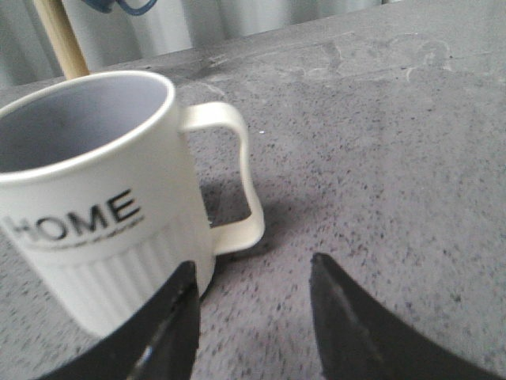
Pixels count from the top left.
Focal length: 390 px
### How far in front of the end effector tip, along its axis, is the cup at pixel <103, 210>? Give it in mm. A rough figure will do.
19 millimeters

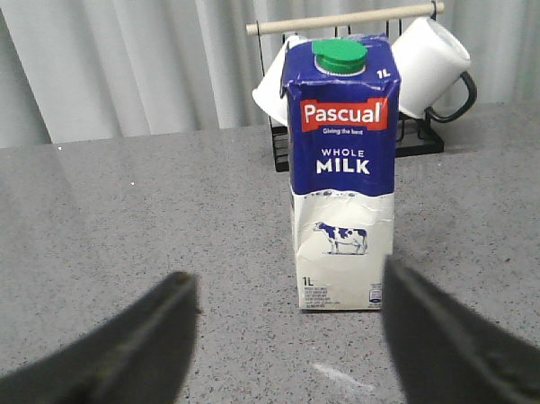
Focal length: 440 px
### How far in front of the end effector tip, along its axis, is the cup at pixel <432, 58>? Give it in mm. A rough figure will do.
411 millimeters

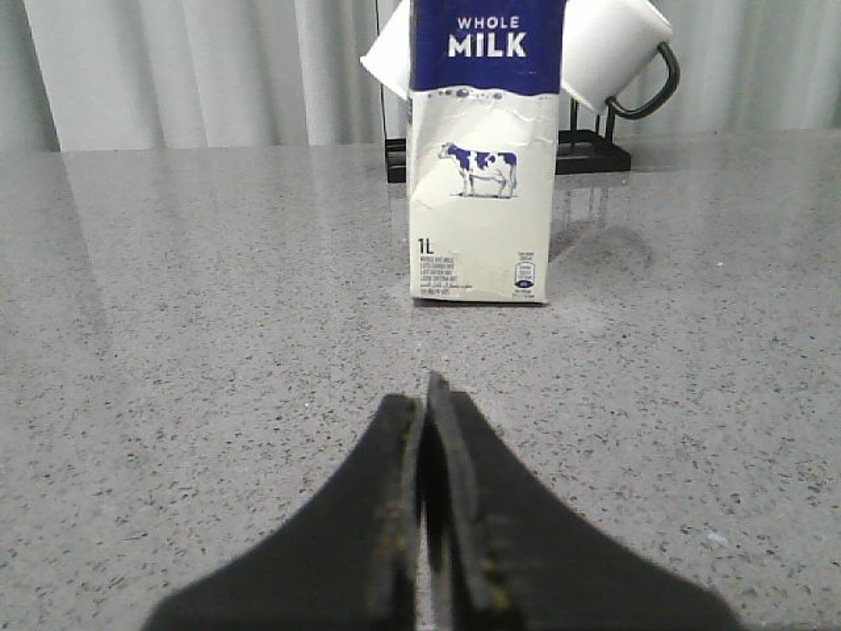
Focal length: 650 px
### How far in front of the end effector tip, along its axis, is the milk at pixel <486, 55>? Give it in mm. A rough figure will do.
218 millimeters

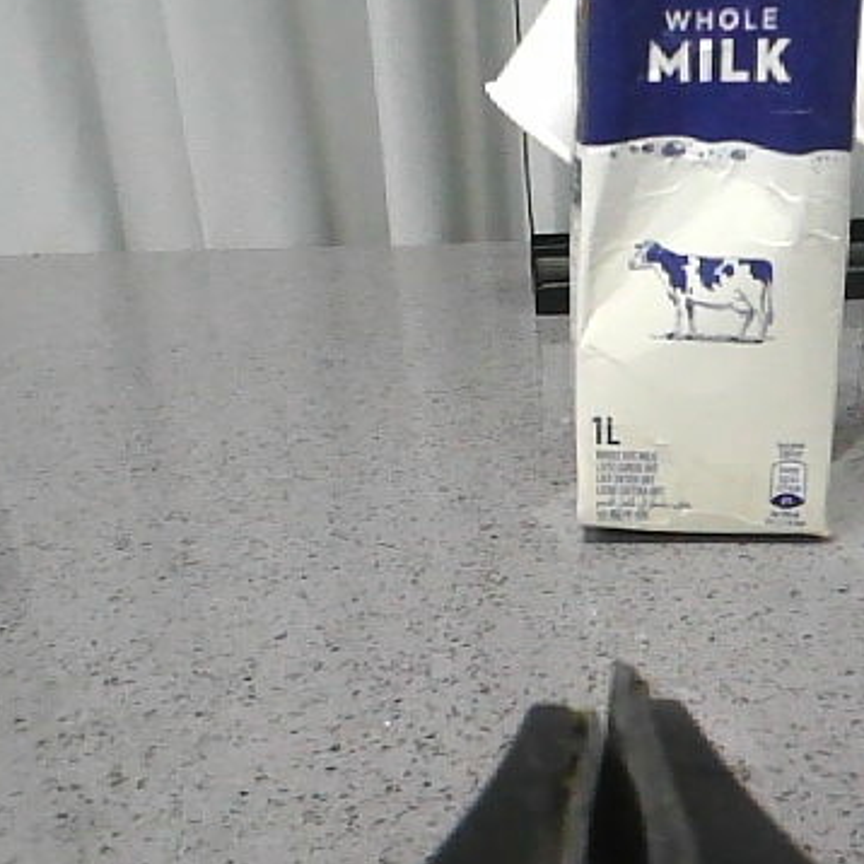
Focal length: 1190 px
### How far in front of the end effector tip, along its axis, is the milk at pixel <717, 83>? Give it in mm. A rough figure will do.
218 millimeters

